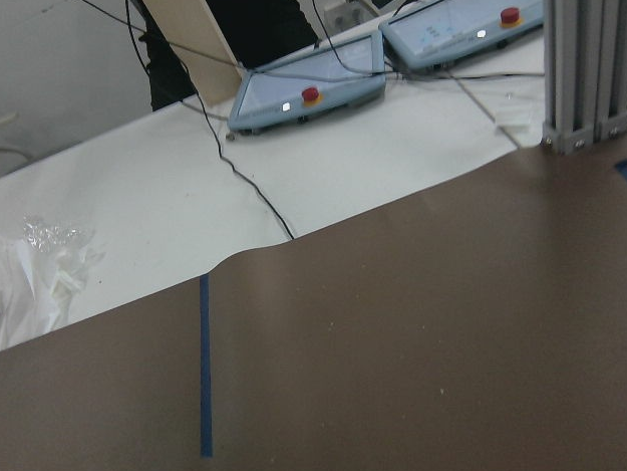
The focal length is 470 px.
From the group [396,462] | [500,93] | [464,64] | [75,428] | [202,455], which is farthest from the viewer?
[464,64]

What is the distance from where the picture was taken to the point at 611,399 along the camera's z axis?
281 millimetres

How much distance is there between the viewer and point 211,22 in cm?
80.4

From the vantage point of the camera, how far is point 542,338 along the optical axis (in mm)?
313

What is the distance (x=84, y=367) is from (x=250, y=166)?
0.38 m

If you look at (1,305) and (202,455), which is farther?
(1,305)

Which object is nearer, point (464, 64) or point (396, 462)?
point (396, 462)

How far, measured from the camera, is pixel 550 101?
39.1 cm

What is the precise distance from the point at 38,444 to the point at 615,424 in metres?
0.43

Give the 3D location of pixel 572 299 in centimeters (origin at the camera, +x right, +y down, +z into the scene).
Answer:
(17.9, 4.4, 32.2)

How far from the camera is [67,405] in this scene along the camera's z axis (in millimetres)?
399

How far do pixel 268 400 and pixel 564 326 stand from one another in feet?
0.70

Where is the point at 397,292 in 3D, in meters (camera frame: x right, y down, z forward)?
(0.066, 0.045, 0.367)

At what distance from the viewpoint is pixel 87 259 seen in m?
0.67

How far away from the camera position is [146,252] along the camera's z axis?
2.095 feet

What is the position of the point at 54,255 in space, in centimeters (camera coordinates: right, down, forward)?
(-39.0, 3.0, 70.1)

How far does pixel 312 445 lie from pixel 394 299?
122 millimetres

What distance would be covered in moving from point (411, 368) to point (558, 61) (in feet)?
0.84

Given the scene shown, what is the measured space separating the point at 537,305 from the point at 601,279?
4.7 centimetres

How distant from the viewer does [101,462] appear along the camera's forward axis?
1.174 feet

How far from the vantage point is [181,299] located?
1.412 feet

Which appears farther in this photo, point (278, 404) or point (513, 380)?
point (278, 404)

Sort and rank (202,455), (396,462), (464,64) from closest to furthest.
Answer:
(396,462) → (202,455) → (464,64)
